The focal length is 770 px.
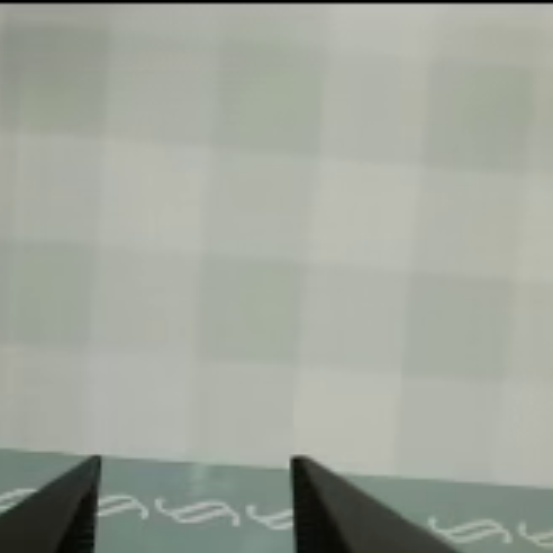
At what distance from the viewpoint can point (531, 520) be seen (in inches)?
12.56

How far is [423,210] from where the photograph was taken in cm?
31.4

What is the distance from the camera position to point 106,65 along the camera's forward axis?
29.8cm

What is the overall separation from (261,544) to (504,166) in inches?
6.99

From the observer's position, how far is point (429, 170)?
1.032 ft

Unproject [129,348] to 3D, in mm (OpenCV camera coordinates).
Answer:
(-57, 28, 298)

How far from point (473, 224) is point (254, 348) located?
9.9 centimetres

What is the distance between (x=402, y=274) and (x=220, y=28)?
11.9 centimetres

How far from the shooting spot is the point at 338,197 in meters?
0.310

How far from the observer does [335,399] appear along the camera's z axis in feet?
1.014

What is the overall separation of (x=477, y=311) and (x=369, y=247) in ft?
0.165

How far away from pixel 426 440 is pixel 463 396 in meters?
0.023

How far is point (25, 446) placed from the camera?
0.292 m

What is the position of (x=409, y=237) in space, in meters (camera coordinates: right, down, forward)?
(0.052, -0.015, 0.313)

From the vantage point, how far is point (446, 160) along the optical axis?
316 millimetres

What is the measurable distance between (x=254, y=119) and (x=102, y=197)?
0.066 meters

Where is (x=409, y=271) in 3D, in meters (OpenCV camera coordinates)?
(0.052, -0.002, 0.313)

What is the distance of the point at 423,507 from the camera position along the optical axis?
12.33 inches
